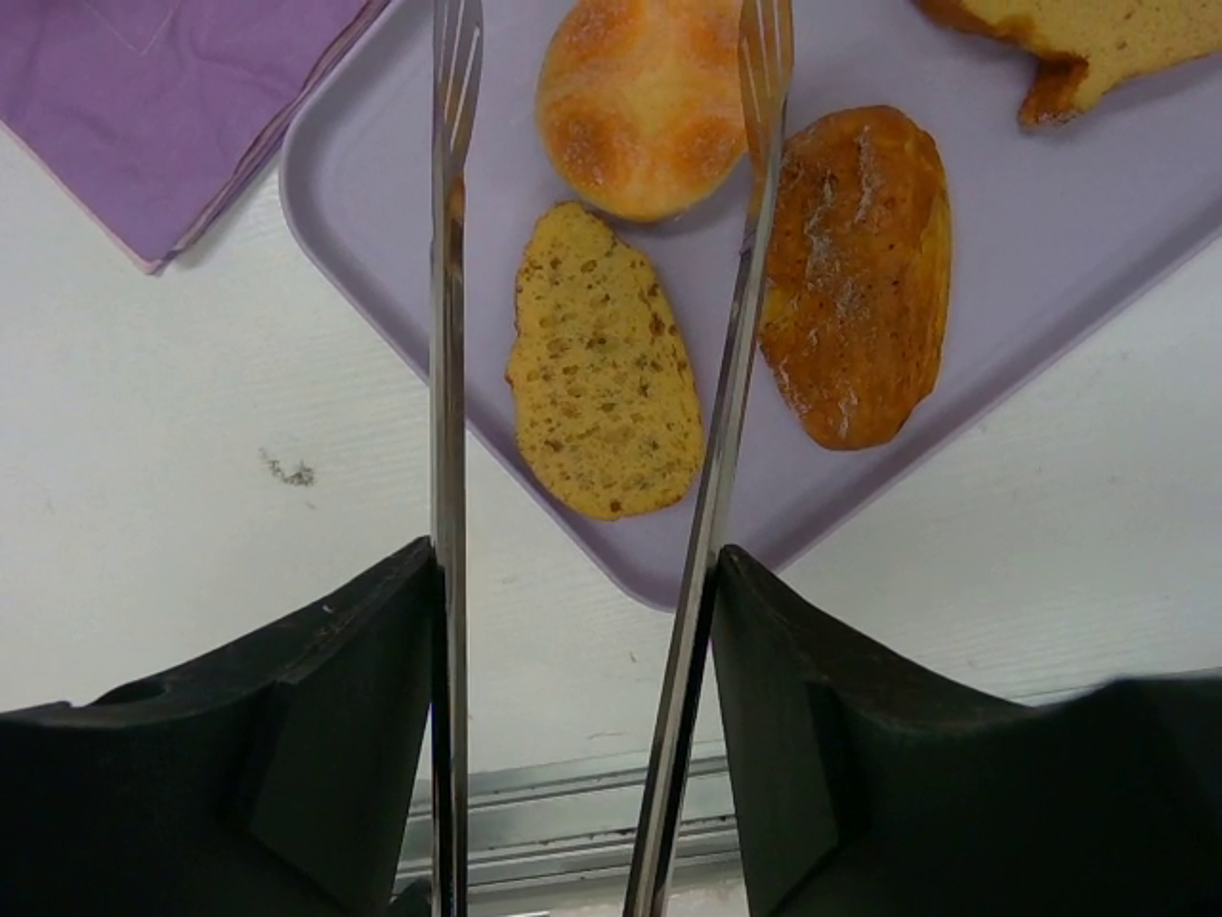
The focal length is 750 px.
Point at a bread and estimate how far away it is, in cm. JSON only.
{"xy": [860, 253], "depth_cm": 21.3}
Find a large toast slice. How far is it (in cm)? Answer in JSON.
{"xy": [1093, 46], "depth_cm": 20.2}
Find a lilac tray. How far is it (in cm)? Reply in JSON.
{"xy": [1075, 214], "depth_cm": 23.3}
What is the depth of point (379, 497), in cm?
28.2
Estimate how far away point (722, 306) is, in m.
0.249
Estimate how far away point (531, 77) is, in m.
0.236
